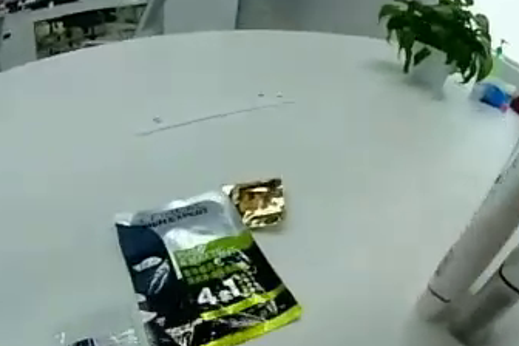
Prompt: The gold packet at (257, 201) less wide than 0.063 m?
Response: Yes

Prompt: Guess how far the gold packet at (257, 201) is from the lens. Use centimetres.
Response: 33.1 cm

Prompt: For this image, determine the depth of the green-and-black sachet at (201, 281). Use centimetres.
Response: 25.8 cm

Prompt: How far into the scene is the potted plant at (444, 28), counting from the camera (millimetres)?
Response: 705 mm

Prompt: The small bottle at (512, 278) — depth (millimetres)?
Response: 191 mm

